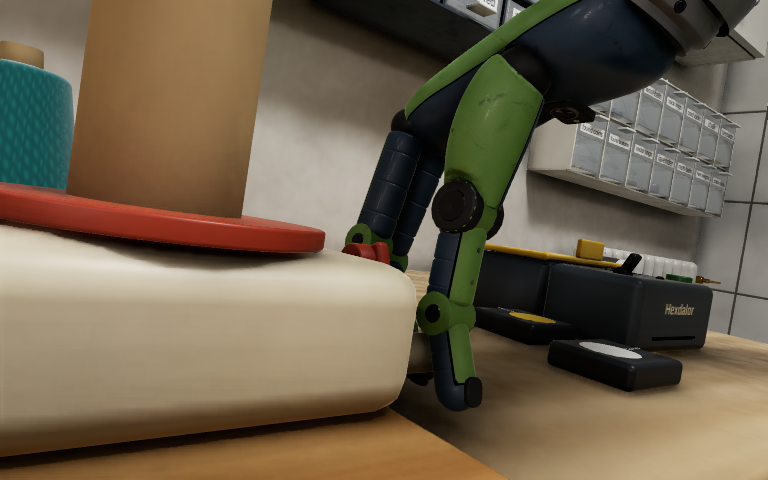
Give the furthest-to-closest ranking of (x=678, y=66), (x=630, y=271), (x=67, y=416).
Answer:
(x=678, y=66) → (x=630, y=271) → (x=67, y=416)

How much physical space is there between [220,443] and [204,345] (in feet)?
0.086

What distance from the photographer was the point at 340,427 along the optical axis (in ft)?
0.495

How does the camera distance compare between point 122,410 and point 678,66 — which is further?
point 678,66

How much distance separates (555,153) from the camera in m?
1.018

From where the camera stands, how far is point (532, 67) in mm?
195

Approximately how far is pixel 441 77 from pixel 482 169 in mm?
50

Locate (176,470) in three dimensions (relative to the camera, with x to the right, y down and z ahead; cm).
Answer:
(-4.4, 4.9, 11.4)

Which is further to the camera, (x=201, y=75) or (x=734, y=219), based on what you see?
(x=734, y=219)

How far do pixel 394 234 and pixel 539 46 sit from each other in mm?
104

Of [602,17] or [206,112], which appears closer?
[206,112]

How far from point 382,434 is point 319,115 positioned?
67.4cm

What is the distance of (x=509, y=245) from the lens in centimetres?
106.7

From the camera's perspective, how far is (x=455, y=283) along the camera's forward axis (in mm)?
202

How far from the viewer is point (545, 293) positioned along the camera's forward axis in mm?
478

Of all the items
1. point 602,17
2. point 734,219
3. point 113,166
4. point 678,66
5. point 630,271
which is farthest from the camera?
point 734,219

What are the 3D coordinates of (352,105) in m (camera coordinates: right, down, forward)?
(-0.047, -0.201, 0.808)

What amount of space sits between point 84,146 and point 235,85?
4.2 cm

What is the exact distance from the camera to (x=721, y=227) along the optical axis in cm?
153.8

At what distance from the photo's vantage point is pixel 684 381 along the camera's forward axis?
0.350 m

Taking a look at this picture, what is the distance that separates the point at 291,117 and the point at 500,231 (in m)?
0.486

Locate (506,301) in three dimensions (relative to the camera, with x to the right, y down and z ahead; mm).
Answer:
(114, 57, 504)

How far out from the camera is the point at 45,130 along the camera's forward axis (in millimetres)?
341
